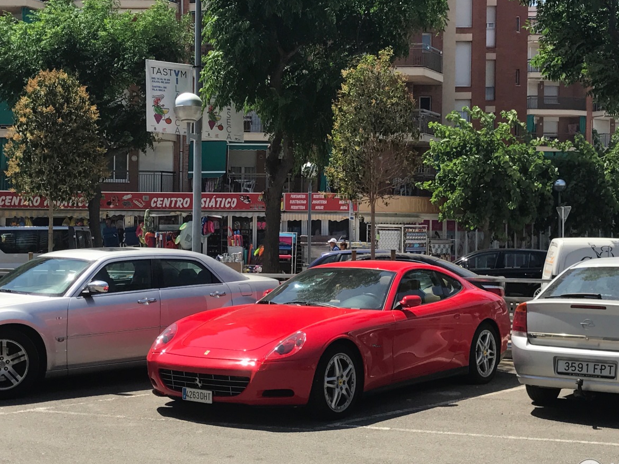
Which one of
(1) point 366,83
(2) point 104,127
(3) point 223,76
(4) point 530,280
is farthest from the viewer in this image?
(2) point 104,127

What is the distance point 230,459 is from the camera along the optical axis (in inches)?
234

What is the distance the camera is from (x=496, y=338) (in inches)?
381

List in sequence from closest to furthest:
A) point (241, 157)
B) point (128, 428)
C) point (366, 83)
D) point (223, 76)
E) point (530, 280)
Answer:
point (128, 428) → point (530, 280) → point (366, 83) → point (223, 76) → point (241, 157)

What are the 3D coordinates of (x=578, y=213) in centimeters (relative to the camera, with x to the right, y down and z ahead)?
(1135, -77, 3486)

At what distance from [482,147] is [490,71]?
1354 centimetres

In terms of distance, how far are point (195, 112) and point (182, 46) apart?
1922 centimetres

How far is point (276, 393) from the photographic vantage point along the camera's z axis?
7.01 metres

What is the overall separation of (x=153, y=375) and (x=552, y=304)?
3.71 metres

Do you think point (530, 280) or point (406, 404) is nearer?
point (406, 404)

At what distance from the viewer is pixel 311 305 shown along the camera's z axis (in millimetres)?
8283

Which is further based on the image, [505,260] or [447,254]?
[447,254]

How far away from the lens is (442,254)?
108 ft

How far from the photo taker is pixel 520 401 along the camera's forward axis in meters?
8.42

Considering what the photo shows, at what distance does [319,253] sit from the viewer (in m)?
32.2

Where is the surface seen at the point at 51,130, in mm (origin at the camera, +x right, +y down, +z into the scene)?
(-5215, -2055, 16809)

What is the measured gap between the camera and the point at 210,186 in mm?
40575

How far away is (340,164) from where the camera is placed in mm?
14688

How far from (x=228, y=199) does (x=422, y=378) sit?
28.0 metres

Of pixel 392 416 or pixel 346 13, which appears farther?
pixel 346 13

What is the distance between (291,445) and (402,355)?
6.70 feet

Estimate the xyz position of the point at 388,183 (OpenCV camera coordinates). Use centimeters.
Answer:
(141, -87, 1488)

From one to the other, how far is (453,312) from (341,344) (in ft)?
6.39
